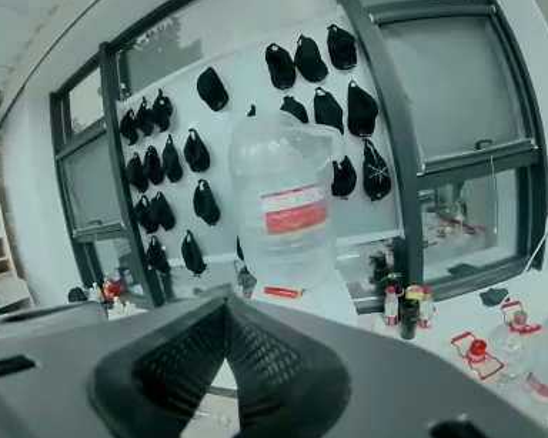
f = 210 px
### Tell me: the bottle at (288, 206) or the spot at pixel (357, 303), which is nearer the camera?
the bottle at (288, 206)

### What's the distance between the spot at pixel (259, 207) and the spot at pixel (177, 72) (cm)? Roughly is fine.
about 119 centimeters

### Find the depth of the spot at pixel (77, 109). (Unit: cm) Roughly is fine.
about 133 centimeters

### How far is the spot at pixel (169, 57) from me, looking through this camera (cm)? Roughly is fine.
about 109 centimeters

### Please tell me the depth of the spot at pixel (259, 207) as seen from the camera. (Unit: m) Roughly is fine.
about 0.53 meters

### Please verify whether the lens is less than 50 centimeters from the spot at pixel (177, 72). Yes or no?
no

